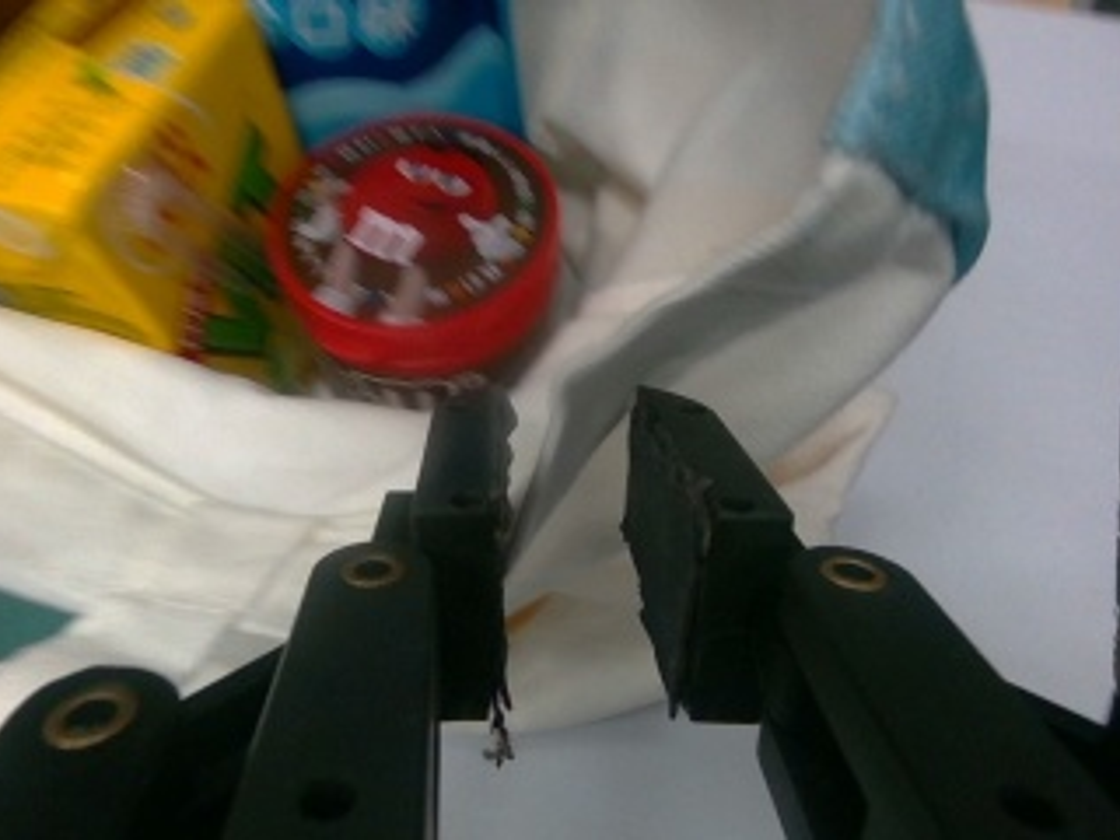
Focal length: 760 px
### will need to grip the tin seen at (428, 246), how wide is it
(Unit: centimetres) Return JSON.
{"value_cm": 6.3}

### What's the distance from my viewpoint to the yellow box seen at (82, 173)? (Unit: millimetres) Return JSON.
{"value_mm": 129}

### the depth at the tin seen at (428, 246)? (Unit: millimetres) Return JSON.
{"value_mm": 161}

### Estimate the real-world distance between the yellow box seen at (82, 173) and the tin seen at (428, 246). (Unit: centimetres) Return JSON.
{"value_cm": 6.5}

